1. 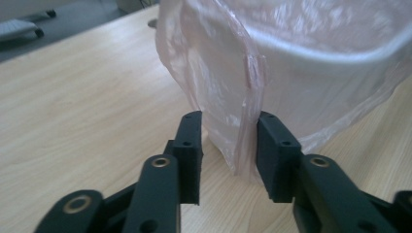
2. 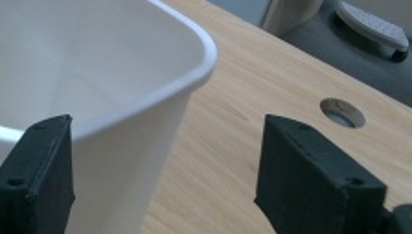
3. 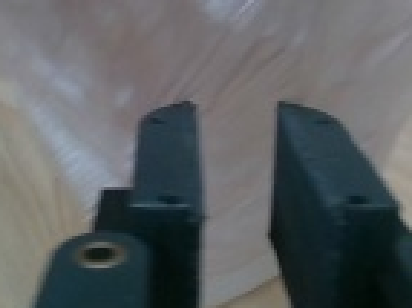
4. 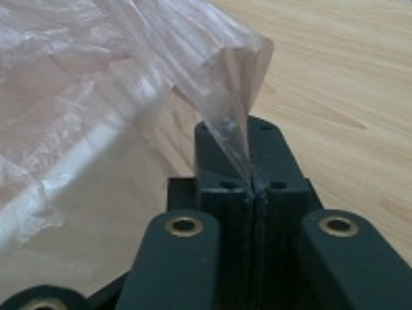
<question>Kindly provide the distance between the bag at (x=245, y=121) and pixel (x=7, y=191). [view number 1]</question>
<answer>261 mm.</answer>
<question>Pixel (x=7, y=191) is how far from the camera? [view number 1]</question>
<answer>214 mm.</answer>
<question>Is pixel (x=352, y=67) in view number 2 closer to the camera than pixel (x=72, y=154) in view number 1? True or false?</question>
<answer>False.</answer>
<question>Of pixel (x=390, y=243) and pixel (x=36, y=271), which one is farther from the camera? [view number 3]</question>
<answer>Pixel (x=36, y=271).</answer>
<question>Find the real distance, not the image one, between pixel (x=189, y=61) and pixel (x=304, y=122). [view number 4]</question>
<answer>223 mm.</answer>
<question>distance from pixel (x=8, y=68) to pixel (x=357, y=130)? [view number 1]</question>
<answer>541 mm.</answer>
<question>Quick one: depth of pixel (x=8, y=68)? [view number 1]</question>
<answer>355 mm.</answer>
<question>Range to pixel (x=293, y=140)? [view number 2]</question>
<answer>93 mm.</answer>
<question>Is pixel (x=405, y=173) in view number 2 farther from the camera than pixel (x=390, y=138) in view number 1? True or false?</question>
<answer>True.</answer>
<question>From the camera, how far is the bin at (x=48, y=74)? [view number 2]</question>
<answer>251 mm.</answer>
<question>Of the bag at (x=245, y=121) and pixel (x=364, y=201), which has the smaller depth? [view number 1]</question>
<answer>Pixel (x=364, y=201).</answer>
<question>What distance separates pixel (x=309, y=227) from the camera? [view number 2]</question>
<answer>84 mm.</answer>
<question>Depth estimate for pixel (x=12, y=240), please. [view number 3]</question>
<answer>245 mm.</answer>
